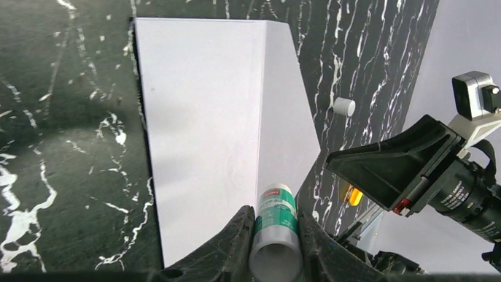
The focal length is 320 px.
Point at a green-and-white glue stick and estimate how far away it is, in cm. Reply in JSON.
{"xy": [276, 233], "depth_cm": 11.4}
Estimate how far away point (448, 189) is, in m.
0.32
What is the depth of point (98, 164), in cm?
17.4
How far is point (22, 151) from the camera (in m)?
0.14
